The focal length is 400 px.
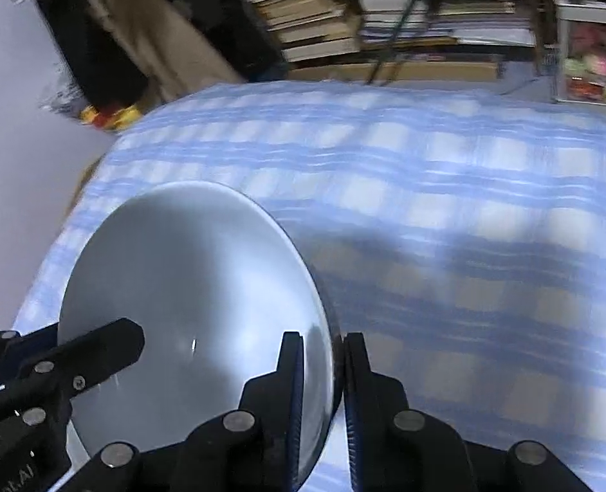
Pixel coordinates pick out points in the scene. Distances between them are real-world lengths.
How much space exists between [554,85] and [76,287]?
0.910 meters

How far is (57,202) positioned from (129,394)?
48.13 inches

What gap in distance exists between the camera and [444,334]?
0.216 meters

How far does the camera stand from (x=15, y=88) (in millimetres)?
878

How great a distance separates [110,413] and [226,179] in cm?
25.6

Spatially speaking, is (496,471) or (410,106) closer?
(496,471)

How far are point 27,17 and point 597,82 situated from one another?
1.501 m

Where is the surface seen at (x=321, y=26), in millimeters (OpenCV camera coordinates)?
(43, -550, 886)

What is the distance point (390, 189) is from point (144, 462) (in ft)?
0.823

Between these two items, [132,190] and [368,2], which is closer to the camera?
[132,190]

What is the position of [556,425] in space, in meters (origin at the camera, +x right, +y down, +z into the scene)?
(0.135, 0.097, 0.164)

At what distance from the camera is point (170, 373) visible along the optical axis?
16.0cm

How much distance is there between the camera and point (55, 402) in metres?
0.098

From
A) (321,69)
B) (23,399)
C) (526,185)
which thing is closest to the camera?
(23,399)

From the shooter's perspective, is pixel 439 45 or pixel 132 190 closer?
pixel 132 190

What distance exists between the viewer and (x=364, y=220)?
0.278m

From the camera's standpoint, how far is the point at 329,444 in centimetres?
21.2

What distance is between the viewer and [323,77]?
3.147 ft

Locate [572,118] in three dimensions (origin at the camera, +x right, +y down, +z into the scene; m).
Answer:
(0.216, -0.103, 0.253)

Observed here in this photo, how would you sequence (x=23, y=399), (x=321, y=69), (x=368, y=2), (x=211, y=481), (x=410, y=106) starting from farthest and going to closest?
(x=321, y=69)
(x=368, y=2)
(x=410, y=106)
(x=23, y=399)
(x=211, y=481)

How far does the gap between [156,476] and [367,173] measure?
0.855 ft

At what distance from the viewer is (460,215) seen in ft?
0.821

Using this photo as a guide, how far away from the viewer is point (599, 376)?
0.539 feet
